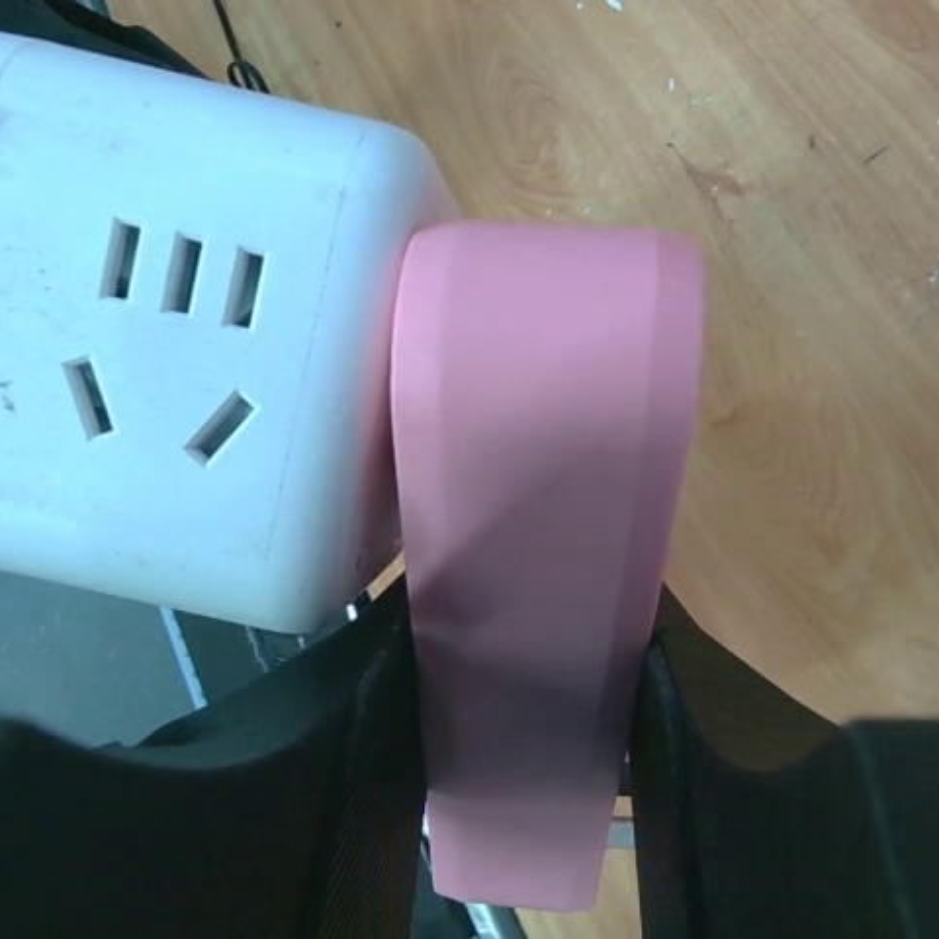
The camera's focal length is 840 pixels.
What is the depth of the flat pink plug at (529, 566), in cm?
9.5
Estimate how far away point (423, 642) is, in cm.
10.2
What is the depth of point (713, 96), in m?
0.249
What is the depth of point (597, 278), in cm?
8.3
